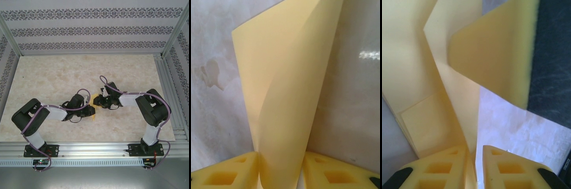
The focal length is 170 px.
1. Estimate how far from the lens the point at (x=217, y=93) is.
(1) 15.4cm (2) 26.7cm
(1)
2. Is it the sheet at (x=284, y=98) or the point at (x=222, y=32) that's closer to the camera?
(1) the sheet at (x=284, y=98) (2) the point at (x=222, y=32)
(1)
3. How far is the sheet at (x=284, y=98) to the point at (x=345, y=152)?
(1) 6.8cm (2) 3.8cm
(2)
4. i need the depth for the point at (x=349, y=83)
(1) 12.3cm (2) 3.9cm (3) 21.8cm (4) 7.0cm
(4)
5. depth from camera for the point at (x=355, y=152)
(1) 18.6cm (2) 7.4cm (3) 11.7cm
(2)
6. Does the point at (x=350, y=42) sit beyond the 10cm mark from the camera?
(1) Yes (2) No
(2)
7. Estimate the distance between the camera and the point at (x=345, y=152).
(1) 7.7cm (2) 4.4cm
(1)
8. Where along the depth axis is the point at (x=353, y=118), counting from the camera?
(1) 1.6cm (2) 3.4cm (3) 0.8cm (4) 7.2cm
(4)
